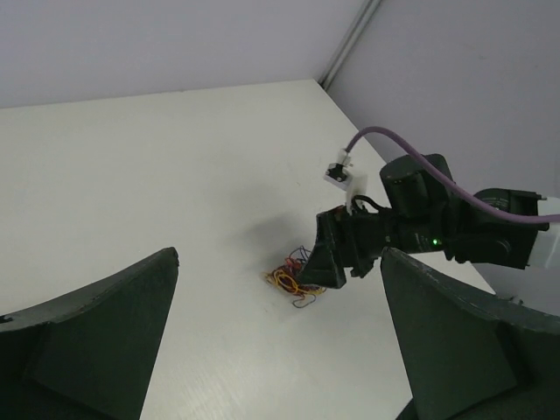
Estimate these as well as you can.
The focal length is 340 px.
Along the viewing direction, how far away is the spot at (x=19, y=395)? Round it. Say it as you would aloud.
Six centimetres
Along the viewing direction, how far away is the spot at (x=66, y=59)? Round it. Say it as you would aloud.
Fifty-two centimetres
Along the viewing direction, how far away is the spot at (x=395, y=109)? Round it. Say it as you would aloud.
Eighty-five centimetres
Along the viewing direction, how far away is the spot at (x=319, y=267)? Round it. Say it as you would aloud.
Forty-six centimetres
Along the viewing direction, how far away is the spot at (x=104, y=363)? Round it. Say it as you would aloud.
Nine centimetres
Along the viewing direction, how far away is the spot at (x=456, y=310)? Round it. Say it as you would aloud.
Nine centimetres
